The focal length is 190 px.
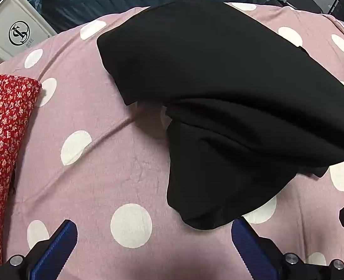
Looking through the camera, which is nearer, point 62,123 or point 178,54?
point 178,54

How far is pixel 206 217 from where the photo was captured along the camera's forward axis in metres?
0.201

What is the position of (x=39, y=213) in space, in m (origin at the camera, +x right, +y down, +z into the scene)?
(-0.255, 0.136, 0.287)

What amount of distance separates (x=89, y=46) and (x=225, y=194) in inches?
16.80

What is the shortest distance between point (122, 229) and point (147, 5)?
1053 millimetres

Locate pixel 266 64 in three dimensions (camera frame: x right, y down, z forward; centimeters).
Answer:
(8.4, -6.8, 14.8)

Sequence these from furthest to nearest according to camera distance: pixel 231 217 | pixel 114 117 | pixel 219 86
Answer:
pixel 114 117
pixel 231 217
pixel 219 86

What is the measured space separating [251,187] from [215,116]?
4.48 inches

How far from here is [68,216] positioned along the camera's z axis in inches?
11.23

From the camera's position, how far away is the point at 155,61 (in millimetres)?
189

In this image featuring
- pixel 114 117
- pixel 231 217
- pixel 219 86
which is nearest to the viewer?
pixel 219 86

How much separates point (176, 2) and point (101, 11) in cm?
99.1

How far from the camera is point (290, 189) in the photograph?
276mm

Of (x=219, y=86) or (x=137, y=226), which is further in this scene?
(x=137, y=226)

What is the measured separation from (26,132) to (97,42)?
9.86 inches

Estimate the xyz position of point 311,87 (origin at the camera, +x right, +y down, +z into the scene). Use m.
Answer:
(0.119, -0.049, 0.129)

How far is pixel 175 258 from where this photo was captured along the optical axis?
25.6 centimetres

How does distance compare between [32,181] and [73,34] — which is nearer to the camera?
[32,181]

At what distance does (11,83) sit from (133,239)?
1.325ft

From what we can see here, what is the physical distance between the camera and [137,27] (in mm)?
230

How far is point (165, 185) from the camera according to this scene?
0.956ft

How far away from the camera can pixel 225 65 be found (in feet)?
0.502

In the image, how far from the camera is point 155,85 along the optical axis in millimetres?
185
